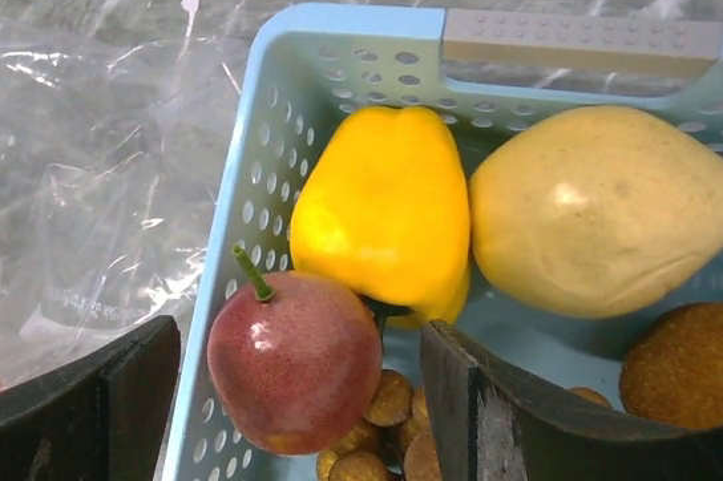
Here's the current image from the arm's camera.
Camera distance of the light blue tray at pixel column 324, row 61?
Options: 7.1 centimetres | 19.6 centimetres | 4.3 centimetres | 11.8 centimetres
19.6 centimetres
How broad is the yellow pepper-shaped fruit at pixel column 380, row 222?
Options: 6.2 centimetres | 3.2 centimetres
6.2 centimetres
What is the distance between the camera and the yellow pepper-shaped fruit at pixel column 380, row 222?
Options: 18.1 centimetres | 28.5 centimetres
18.1 centimetres
